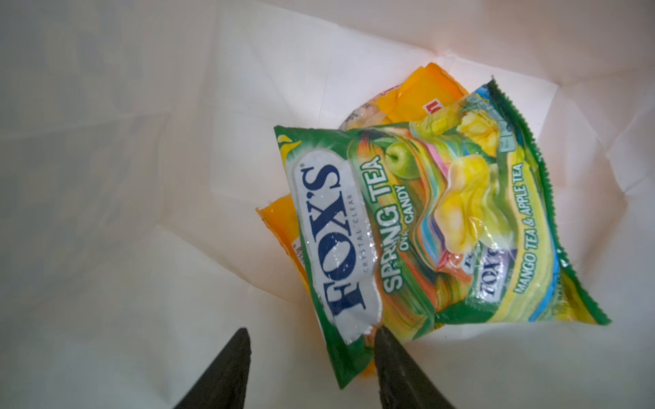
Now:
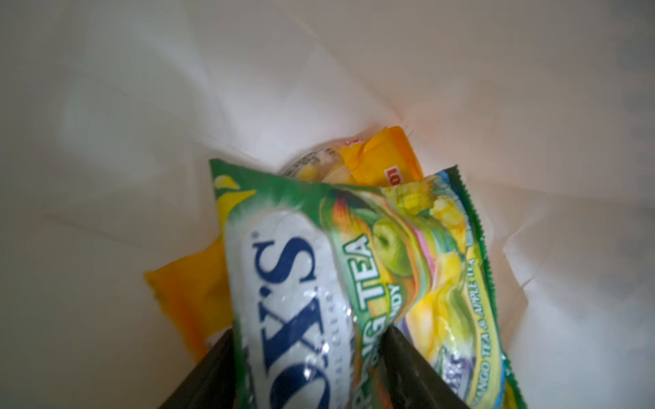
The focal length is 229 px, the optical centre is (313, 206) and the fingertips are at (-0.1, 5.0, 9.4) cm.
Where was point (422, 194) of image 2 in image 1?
[451, 115]
